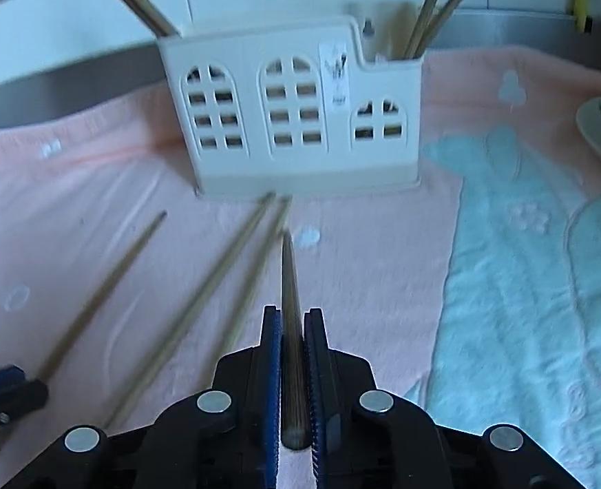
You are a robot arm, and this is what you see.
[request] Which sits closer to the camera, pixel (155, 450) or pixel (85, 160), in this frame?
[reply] pixel (155, 450)
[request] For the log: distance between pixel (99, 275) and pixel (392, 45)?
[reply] Just about 0.295 metres.
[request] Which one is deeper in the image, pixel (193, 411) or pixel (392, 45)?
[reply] Pixel (392, 45) is farther.
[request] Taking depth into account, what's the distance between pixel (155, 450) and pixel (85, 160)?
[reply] About 0.451 metres apart.
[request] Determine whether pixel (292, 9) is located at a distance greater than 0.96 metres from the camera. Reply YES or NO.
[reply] NO
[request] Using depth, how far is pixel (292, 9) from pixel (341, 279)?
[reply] 0.302 metres
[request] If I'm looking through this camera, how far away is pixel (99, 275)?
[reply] About 0.298 metres.
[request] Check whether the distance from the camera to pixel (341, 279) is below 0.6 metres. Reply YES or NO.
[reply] YES
